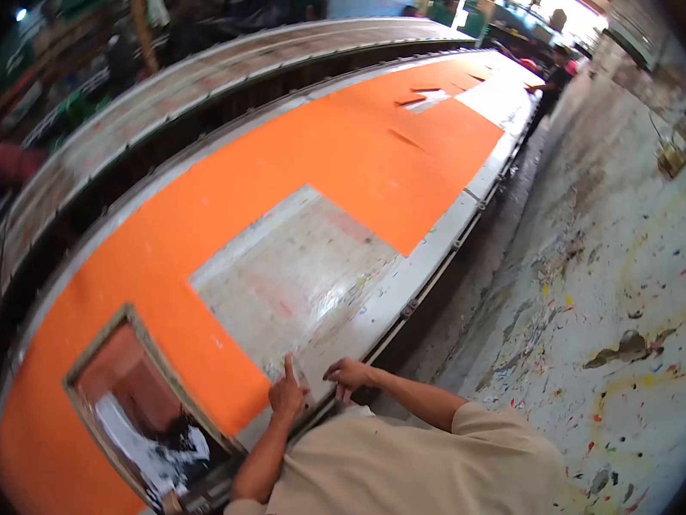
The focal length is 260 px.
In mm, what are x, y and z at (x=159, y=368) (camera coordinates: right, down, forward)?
(-496, 296, 538)

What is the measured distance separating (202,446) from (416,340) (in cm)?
136.9

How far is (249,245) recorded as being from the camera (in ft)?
2.749

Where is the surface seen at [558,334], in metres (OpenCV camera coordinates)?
(0.689, 0.237, 0.603)

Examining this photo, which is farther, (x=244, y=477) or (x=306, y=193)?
(x=306, y=193)

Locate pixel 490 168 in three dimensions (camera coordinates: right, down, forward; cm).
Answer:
(77.0, -46.9, 116.9)

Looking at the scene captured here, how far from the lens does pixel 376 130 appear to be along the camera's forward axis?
3.388 ft

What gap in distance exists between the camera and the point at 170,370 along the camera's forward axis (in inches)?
21.31

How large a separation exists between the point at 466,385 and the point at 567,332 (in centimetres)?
51.8

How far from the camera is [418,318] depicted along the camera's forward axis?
5.641 ft

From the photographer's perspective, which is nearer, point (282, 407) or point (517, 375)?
point (282, 407)

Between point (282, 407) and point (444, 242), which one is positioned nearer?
point (282, 407)

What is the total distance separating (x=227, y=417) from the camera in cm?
57.6

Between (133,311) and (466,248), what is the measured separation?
2.163 meters

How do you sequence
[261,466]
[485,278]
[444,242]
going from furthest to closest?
[485,278]
[444,242]
[261,466]

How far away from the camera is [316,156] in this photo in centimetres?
101.1

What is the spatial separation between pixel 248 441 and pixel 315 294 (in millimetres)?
471

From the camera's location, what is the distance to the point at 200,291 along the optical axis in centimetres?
75.4

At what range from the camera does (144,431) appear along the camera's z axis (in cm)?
47.2

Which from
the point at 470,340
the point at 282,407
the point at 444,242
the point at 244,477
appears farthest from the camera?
the point at 470,340

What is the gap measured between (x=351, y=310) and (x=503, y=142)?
1369 mm

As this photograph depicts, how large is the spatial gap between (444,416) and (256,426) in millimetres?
475

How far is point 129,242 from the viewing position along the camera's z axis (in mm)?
881
